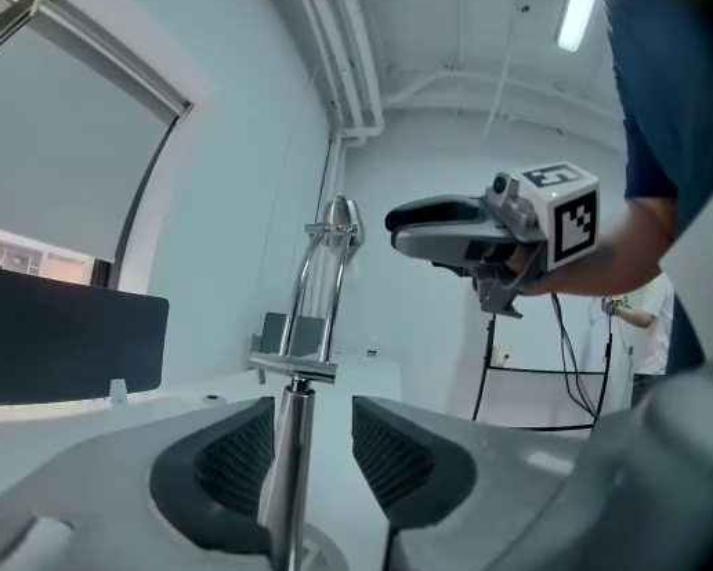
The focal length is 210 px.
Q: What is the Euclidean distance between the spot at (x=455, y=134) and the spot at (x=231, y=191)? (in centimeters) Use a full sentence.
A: The distance from the spot at (x=455, y=134) to the spot at (x=231, y=191) is 229.6cm.
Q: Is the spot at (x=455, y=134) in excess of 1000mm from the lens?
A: Yes.
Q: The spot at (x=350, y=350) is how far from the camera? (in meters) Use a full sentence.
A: The estimated depth of the spot at (x=350, y=350) from the camera is 1.653m.
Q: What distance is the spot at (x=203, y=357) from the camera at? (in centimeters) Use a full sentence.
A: The depth of the spot at (x=203, y=357) is 58.3cm.
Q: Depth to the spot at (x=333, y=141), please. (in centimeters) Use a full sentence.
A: The spot at (x=333, y=141) lies at roughly 165.4cm from the camera.
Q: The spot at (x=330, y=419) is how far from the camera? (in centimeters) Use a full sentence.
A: The depth of the spot at (x=330, y=419) is 47.5cm.
